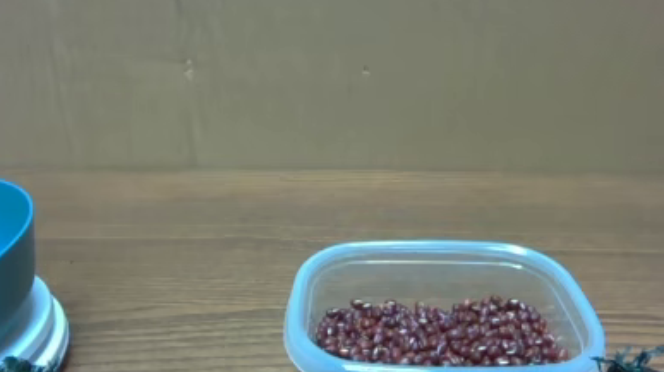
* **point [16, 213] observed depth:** 0.36 meters.
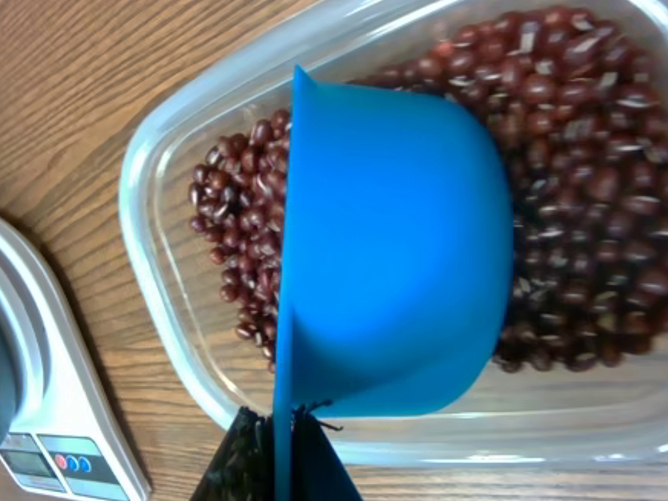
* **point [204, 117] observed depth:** 0.14 meters.
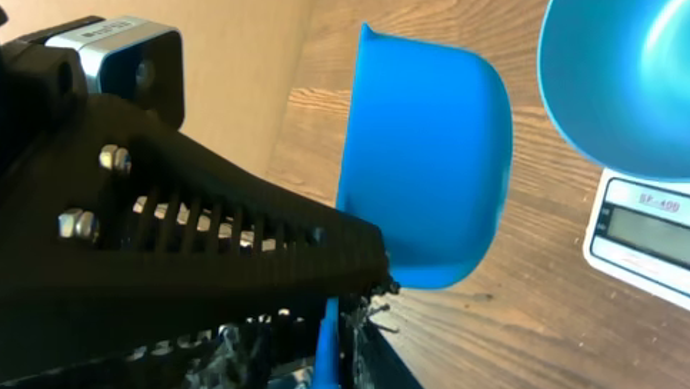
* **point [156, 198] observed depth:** 0.10 meters.
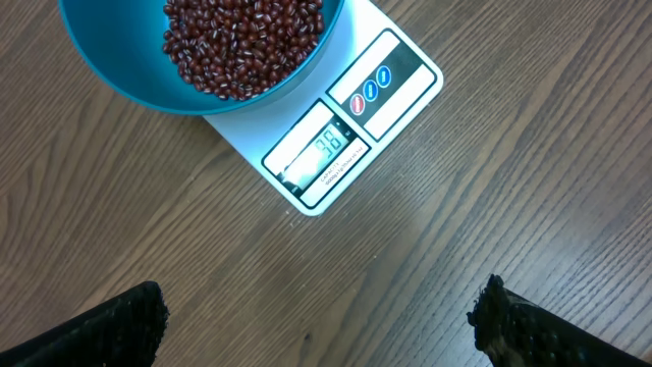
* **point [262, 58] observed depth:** 0.22 meters.
